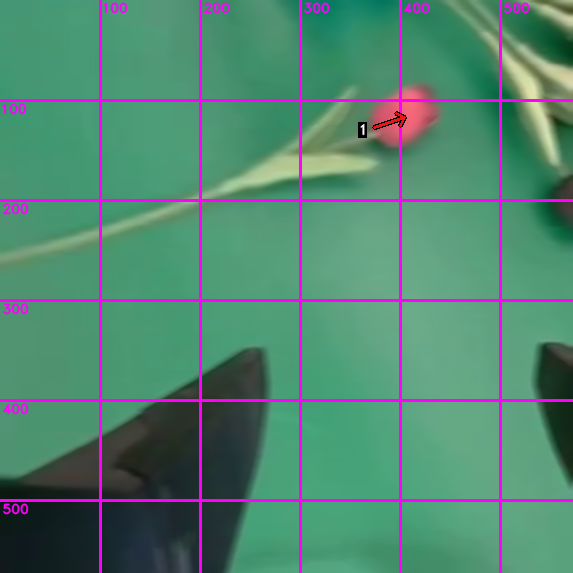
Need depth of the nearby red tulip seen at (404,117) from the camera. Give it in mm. I'd estimate 342 mm.
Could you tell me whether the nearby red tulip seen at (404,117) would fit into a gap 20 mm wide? no
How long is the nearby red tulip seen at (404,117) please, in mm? Best guess, 45 mm.
